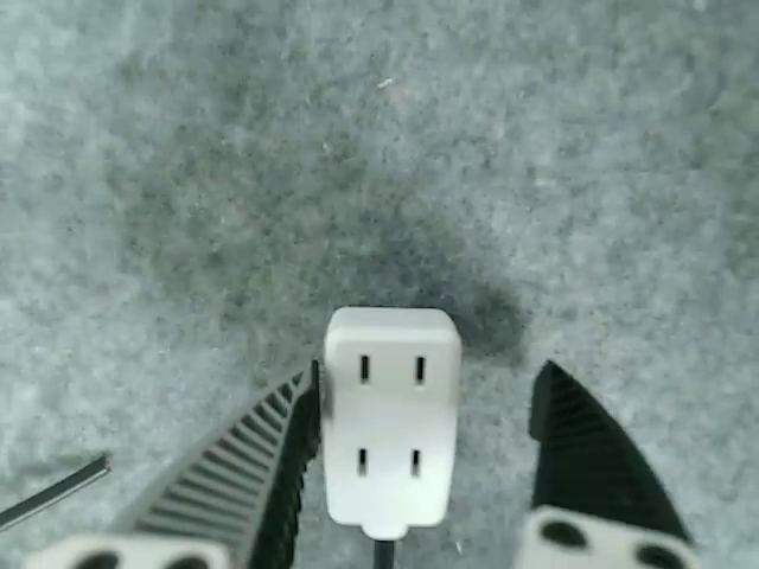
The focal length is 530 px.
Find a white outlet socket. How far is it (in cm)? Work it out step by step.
Location: (393, 414)
Opposite edges: (321, 436), (455, 439)
Size in the image = √((455 - 321)² + (439 - 436)²) = 134 px
Physical size ≈ 3.0 cm
Depth = focal length × physical size / size in the image = 530 × 3.0 / 134 = 11.9 cm
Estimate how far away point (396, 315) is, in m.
0.121
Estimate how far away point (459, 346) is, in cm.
11.5
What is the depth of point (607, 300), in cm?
12.7
